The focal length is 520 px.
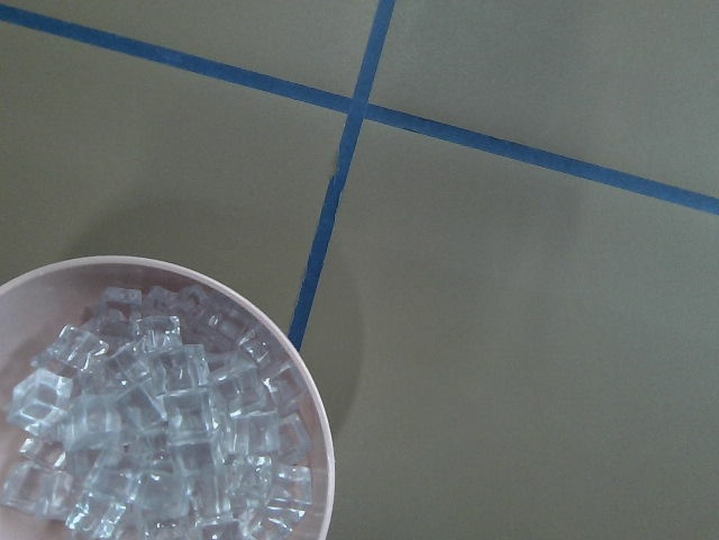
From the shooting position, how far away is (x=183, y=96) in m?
0.33

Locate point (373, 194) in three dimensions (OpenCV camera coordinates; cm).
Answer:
(0.8, -4.7, 33.1)

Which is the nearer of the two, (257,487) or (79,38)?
(257,487)

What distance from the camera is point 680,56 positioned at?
1.074 ft

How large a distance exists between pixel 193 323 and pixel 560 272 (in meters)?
0.23

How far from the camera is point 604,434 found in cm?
33.5

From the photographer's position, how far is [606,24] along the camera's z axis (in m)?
0.33

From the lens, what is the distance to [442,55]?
328 millimetres

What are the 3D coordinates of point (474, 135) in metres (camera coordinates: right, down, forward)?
(0.072, -0.084, 0.329)

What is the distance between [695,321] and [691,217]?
2.61 inches

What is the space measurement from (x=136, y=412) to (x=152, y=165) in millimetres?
153

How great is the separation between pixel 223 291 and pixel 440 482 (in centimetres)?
19.8

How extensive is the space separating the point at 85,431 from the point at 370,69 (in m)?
0.26

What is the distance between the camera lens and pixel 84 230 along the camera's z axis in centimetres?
33.1

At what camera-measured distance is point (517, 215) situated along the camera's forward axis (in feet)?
1.08

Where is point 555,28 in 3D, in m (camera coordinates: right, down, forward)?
(0.123, -0.151, 0.327)

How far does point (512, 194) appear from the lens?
13.00 inches

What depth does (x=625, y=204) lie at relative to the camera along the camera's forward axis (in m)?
0.33

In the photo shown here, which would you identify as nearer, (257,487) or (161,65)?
(257,487)

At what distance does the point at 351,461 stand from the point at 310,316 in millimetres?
97

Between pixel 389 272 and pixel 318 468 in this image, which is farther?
pixel 389 272
